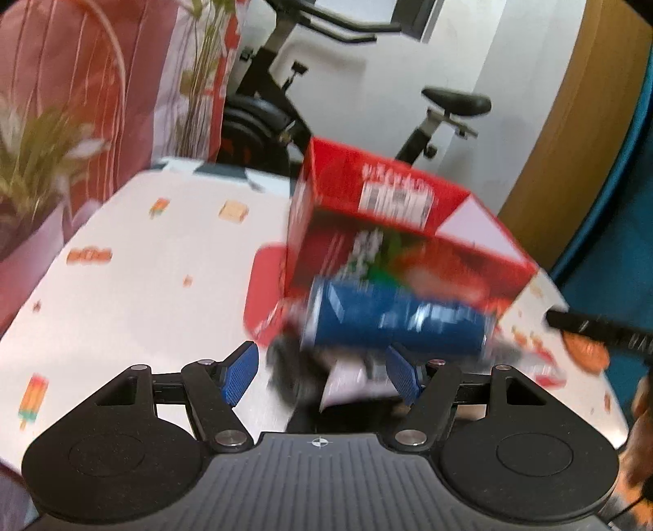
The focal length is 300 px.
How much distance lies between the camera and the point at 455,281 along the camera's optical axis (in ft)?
1.065

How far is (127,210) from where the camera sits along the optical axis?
372 mm

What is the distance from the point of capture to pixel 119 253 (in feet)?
1.009

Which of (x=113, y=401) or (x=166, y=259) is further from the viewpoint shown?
(x=166, y=259)

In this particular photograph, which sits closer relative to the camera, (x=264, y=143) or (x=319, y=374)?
(x=319, y=374)

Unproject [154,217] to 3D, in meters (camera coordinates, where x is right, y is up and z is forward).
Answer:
(-0.234, 0.081, 0.379)

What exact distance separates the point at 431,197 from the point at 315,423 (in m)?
0.417

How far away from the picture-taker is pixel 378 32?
0.563 m

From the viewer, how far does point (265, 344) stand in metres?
0.286

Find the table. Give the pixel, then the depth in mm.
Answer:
(135, 285), 284 mm

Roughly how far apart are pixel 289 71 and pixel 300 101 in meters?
0.139

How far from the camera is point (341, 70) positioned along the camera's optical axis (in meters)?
1.009

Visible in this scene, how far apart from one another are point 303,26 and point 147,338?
1.153 m

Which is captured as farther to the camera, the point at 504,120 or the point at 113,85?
the point at 504,120

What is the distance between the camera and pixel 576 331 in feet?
0.602

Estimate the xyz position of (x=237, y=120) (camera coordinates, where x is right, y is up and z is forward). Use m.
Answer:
(-0.269, 0.496, 0.865)

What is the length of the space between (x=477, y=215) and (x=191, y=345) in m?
0.463

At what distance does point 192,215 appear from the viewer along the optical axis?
16.07 inches
